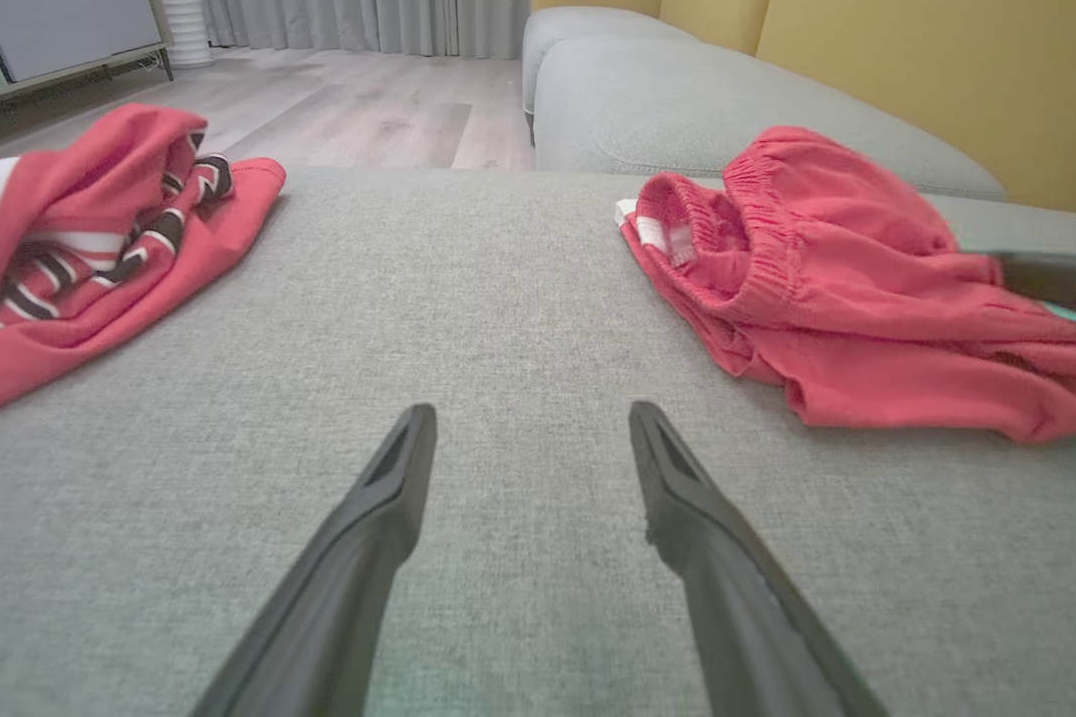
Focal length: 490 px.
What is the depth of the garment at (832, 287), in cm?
18.0
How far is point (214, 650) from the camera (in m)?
0.116
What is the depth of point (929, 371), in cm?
16.6
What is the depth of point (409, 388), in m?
0.176
